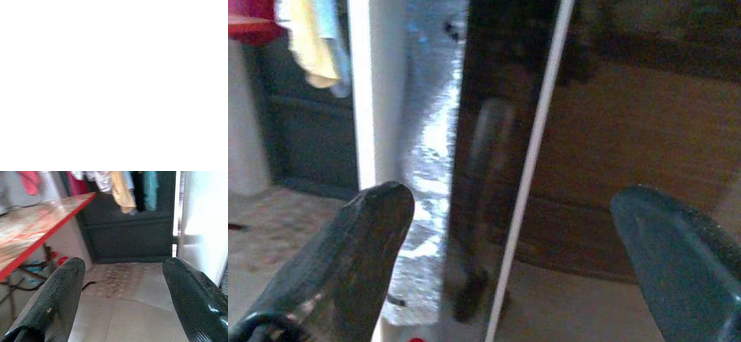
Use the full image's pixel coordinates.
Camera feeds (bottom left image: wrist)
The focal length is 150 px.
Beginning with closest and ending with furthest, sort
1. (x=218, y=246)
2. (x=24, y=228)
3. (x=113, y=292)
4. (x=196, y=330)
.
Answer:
(x=196, y=330), (x=218, y=246), (x=24, y=228), (x=113, y=292)

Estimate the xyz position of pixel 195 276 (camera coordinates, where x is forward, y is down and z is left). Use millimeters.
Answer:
(72, 10, -40)

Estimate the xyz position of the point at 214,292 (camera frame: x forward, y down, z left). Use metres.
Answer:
(0.062, 0.015, -0.043)

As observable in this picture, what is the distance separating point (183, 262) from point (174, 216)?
1.067m

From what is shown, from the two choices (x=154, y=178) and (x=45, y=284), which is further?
(x=154, y=178)

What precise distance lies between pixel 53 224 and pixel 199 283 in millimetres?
527

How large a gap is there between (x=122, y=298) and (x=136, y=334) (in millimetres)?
270

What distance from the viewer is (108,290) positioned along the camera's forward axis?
1.165 metres

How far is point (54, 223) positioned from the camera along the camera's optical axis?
0.512 metres

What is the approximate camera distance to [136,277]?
3.975 ft

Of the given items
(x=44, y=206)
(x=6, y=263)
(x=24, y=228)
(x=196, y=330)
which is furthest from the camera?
(x=44, y=206)

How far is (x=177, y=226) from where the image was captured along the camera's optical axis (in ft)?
3.499

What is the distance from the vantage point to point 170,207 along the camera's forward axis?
3.328 feet

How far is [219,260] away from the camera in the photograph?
47.7 centimetres

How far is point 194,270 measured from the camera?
7.7cm

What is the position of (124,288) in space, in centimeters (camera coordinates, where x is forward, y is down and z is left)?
(114.1, 25.2, -7.6)

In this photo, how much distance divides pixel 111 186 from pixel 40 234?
50.9cm

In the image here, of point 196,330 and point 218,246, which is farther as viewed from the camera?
point 218,246

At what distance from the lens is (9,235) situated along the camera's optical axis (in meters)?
0.538

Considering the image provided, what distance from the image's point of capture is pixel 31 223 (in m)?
0.600

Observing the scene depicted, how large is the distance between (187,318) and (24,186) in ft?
3.977

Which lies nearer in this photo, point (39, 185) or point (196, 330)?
point (196, 330)

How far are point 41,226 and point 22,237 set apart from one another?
0.082 meters
